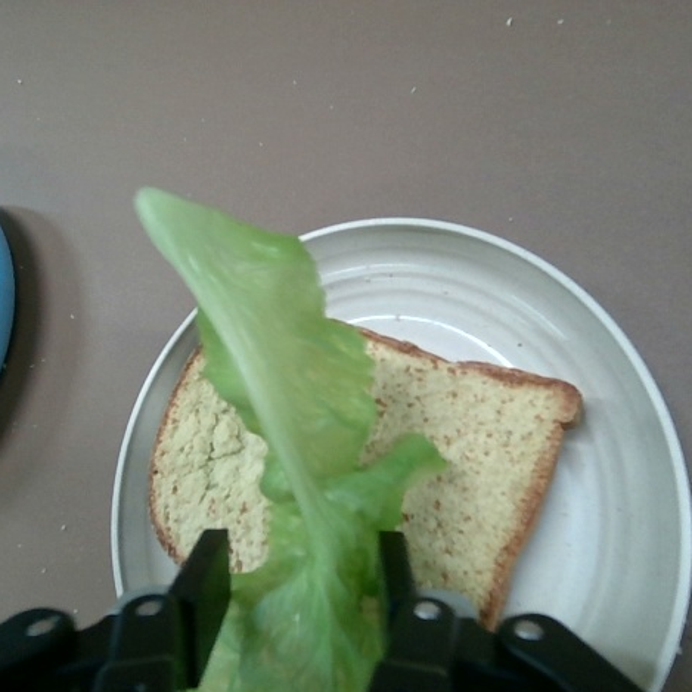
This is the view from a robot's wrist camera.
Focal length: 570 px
From the fingertips, the distance to the lettuce comes to 3 centimeters.
